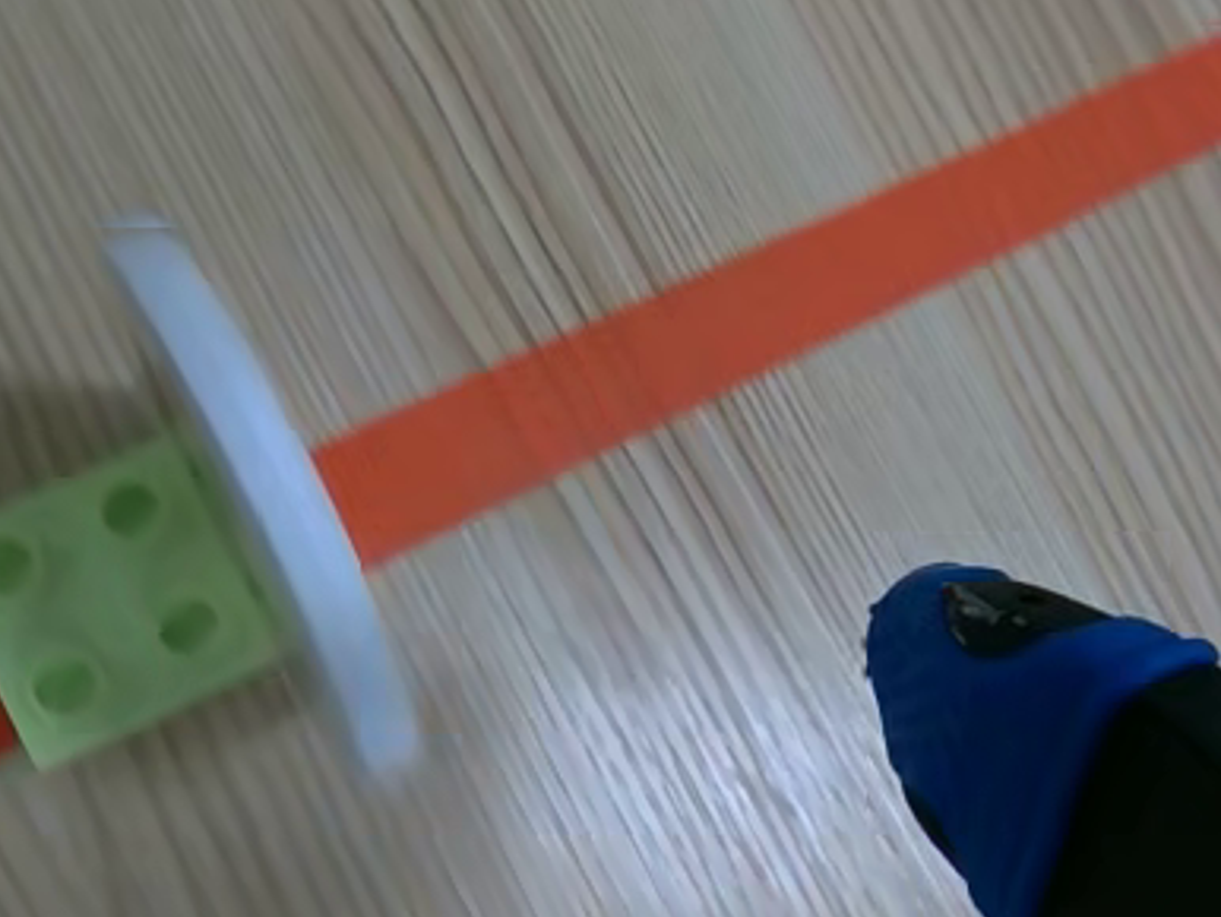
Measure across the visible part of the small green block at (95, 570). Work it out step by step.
Physical size ≈ 3.3 cm
Edges: (55, 481), (164, 720)
Apparent size = √((164 − 55)² + (720 − 481)²) = 263 px
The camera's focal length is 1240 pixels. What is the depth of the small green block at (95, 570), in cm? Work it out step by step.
Distance from the camera = focal length × physical size / apparent size = 1240 × 3.3 / 263 = 15.6 cm
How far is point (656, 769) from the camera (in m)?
0.19
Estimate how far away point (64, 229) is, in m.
0.18
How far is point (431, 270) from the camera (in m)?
0.19
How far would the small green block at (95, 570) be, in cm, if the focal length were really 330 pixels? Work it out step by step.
Distance from the camera = focal length × physical size / apparent size = 330 × 3.3 / 263 = 4.1 cm
